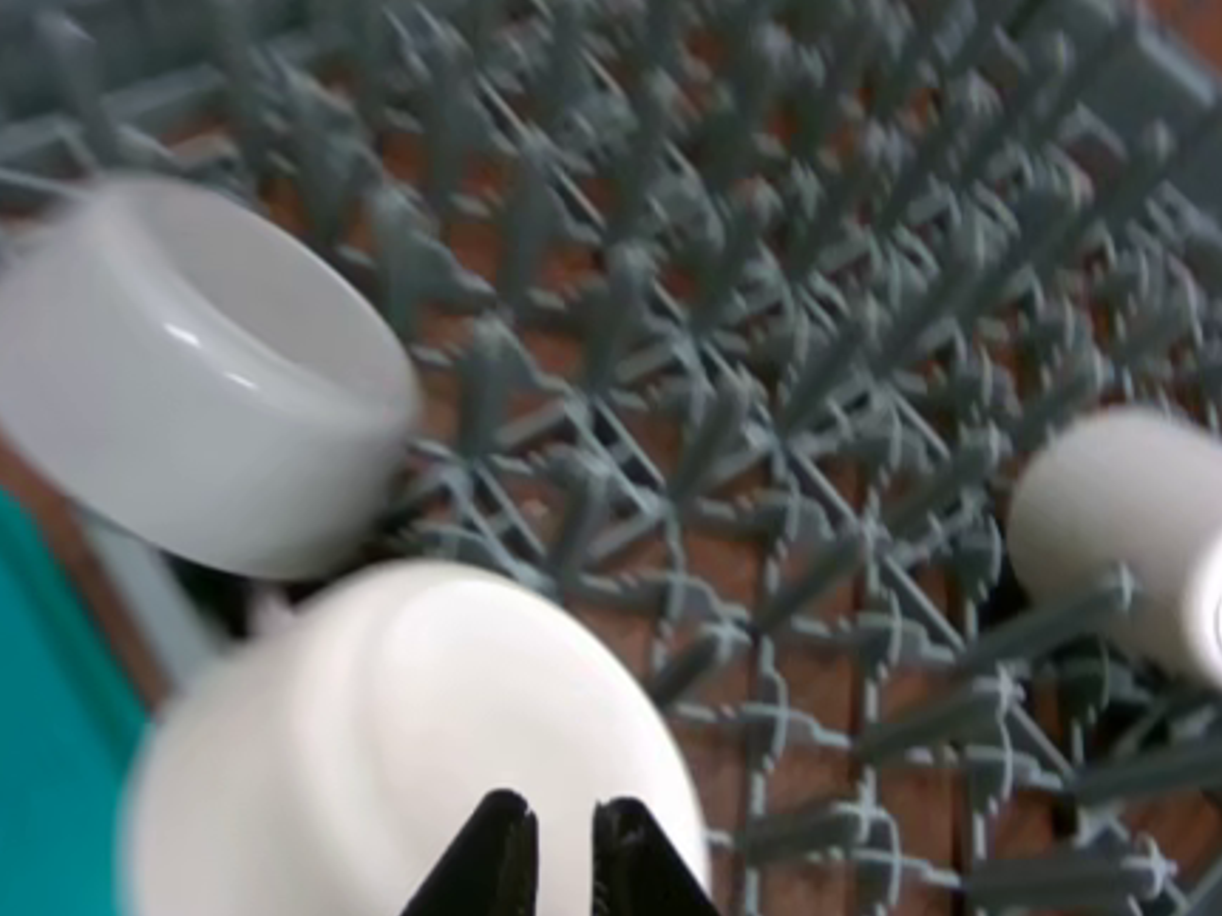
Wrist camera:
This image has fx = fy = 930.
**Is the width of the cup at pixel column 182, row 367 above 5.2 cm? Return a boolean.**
True

